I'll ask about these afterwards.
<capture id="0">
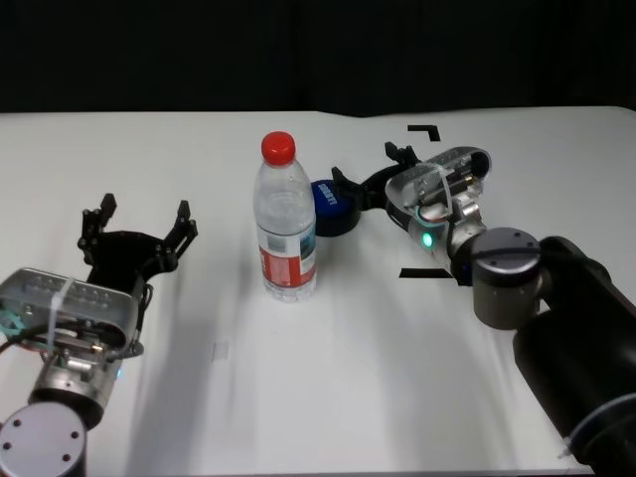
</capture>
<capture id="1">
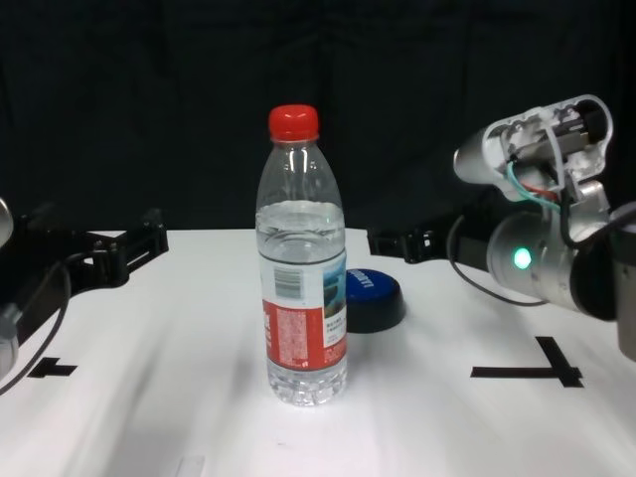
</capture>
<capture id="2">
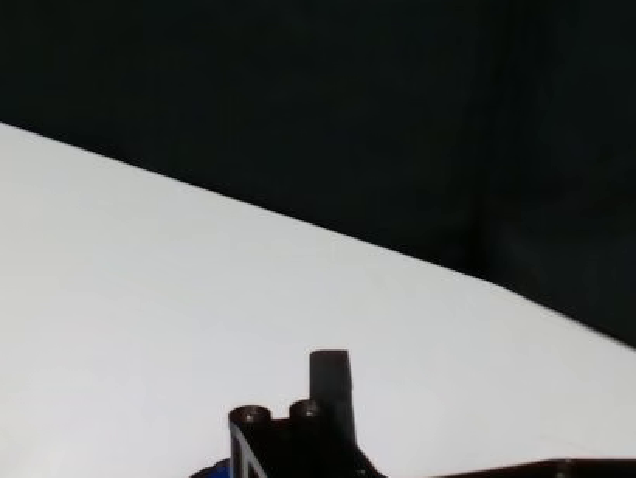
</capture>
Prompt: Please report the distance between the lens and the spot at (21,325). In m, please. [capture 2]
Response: 0.371

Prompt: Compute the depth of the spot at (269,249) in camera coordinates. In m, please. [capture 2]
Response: 0.463

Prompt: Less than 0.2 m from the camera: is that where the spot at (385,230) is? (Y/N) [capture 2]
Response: N

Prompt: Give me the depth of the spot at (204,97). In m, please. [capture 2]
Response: 0.488

